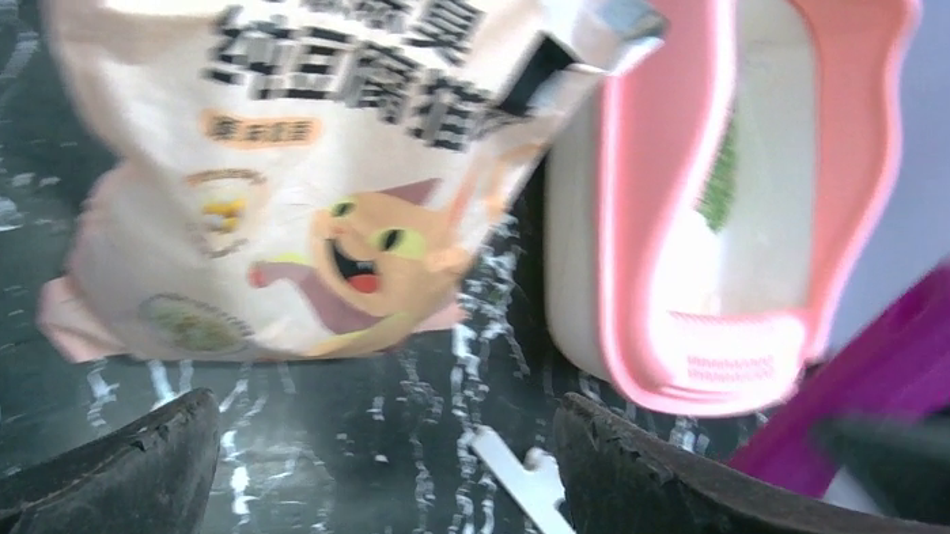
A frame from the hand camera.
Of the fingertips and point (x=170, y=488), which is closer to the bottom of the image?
Point (x=170, y=488).

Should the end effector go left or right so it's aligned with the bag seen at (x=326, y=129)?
Left.

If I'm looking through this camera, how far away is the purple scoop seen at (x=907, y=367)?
0.159 m.

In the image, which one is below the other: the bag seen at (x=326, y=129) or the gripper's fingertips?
The gripper's fingertips.

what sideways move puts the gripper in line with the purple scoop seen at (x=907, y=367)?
Right: 0.143 m.

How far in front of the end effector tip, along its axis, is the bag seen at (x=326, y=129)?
0.125 m.

